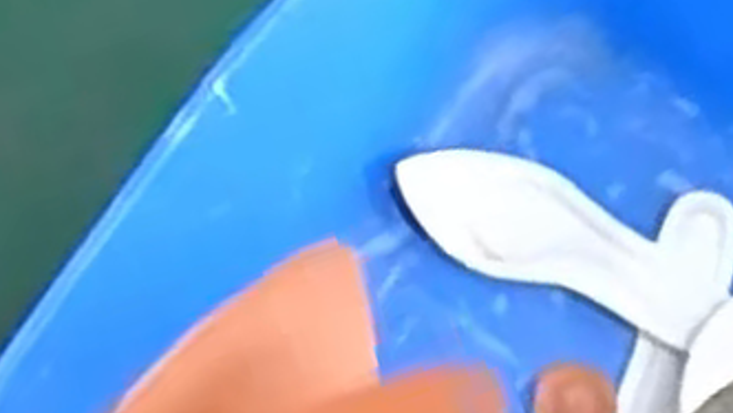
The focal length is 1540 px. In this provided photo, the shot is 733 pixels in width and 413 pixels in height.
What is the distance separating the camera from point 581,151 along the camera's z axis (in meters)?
1.011

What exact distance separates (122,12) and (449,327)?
0.640 meters

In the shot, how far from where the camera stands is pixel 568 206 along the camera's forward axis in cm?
98.1

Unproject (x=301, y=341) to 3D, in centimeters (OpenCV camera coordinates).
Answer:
(-1.5, 3.0, 35.4)

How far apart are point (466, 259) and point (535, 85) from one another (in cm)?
13.4

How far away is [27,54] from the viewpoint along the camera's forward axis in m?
1.487

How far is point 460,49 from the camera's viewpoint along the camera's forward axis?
3.287 feet

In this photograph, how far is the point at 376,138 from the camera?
3.246ft

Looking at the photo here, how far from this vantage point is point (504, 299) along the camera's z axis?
983 millimetres

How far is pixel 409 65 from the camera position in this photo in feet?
3.244

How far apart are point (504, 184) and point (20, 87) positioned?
655 mm

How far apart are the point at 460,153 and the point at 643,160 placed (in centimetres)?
12.2

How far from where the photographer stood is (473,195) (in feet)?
3.209

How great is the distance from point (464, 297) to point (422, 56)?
0.514ft

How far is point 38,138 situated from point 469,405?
3.913ft

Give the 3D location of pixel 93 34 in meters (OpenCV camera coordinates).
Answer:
(-0.260, -0.165, 1.482)

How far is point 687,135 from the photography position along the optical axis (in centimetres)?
101.1

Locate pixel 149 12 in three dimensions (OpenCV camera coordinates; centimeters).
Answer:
(-20.8, -18.6, 148.3)
